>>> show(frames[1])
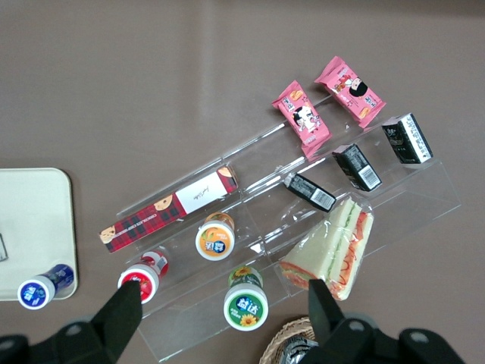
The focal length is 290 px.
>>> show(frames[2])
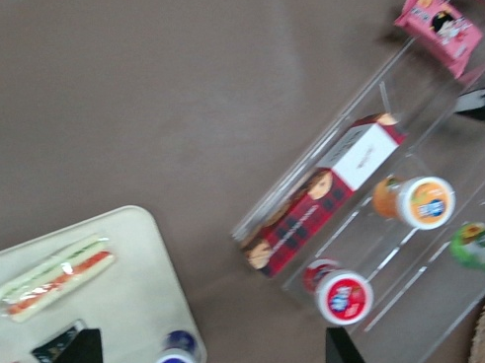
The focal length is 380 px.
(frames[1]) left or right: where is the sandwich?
Right.

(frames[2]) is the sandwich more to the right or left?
Left.

